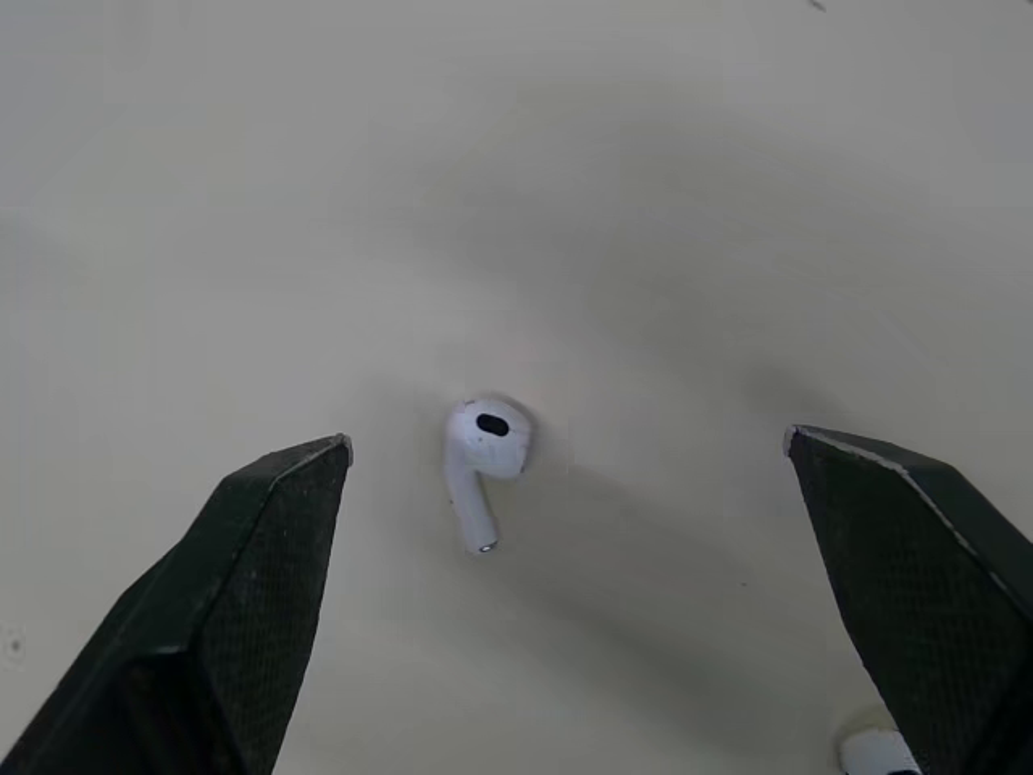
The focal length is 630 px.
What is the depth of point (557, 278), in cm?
12.5
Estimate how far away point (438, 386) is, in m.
0.12
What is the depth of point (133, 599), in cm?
5.9
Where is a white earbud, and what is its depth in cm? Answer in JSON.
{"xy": [486, 431], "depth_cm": 12.6}
